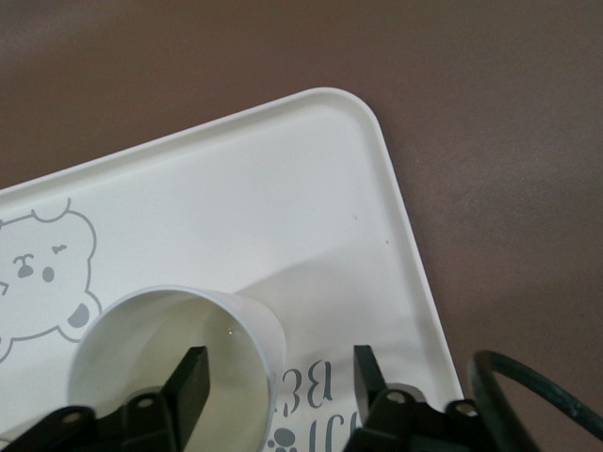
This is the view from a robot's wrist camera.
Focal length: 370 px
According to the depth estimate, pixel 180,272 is 218mm from the camera.
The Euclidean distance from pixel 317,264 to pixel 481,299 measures 91mm.
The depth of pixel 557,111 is 201mm.
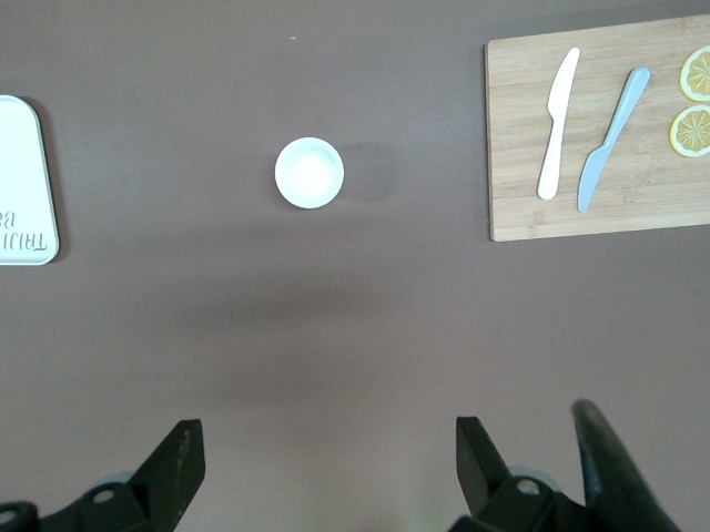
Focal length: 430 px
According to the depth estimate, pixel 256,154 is 548mm from the camera.
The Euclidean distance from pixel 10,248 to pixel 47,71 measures 245mm.
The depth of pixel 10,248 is 590mm.
